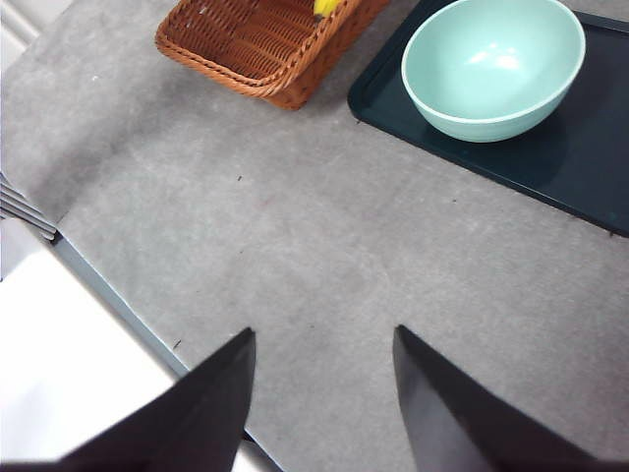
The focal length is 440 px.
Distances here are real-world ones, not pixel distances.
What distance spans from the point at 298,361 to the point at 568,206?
0.715 feet

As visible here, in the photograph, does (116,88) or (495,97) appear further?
(116,88)

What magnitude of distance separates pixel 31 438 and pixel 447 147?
16.62 inches

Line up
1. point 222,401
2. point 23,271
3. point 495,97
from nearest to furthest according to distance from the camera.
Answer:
point 222,401, point 495,97, point 23,271

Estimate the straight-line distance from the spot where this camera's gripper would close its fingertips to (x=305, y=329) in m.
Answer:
0.21

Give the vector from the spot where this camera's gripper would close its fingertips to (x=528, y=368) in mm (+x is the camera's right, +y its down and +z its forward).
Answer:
(127, 53, 153)

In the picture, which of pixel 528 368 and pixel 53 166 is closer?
pixel 528 368

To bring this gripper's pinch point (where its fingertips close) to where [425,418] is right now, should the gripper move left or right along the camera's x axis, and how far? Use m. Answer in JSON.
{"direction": "right", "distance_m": 0.021}

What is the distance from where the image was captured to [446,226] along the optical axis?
13.07 inches

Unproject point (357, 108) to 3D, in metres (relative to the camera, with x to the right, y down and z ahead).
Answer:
(0.032, -0.115, 0.403)

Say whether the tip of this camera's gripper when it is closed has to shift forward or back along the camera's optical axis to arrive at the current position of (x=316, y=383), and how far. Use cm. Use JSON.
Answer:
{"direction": "forward", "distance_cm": 19.2}

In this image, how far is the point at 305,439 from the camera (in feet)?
0.99

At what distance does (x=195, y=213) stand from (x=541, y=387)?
1.031ft

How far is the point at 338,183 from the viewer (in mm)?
380

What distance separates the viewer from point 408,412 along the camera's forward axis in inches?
4.16

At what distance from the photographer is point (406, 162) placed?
14.48 inches

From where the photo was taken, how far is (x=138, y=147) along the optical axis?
486 mm

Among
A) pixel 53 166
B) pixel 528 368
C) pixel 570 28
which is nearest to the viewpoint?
pixel 528 368

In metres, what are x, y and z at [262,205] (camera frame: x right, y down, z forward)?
(-0.053, -0.027, 0.396)

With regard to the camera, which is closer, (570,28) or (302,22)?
(570,28)

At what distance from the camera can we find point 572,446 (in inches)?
2.72

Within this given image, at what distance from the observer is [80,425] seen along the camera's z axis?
0.36 m

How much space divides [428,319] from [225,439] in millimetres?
233

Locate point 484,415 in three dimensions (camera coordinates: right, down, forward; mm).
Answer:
(28, 31, 77)

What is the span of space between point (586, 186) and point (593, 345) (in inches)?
4.29

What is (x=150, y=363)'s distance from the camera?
0.37 meters

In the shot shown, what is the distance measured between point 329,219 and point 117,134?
0.29 m
